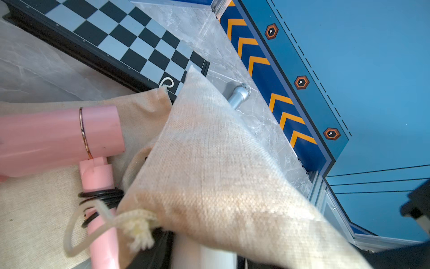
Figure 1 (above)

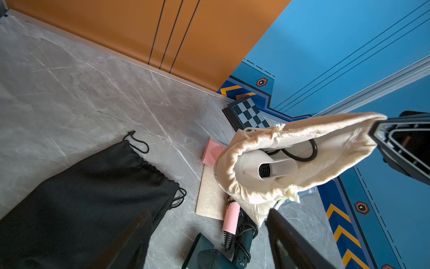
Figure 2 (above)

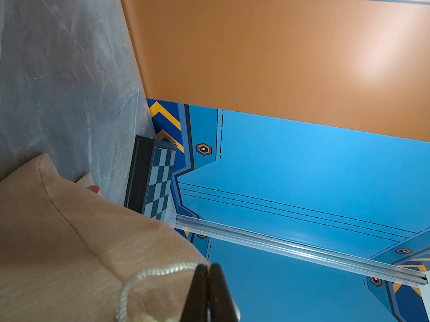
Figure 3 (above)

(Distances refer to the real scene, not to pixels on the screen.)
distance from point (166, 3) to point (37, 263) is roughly 13 inches
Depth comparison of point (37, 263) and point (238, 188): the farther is point (238, 188).
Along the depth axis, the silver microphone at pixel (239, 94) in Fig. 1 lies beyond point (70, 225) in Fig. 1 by 9 inches.
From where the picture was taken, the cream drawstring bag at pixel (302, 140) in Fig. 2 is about 7 inches away.
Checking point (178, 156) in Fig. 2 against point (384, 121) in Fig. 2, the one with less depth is point (384, 121) in Fig. 2.
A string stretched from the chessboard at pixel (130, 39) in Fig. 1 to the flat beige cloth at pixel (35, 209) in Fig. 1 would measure 11 inches.
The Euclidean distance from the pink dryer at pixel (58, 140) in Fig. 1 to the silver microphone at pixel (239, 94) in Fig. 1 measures 15 inches.
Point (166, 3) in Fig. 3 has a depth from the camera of 13 inches.
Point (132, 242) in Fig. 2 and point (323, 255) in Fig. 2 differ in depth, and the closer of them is point (132, 242) in Fig. 2.
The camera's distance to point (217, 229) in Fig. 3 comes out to 36 inches.
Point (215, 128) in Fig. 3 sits 20 inches from the camera.
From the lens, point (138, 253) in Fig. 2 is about 3 inches away.
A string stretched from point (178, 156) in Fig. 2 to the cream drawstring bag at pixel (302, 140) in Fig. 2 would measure 12 inches.
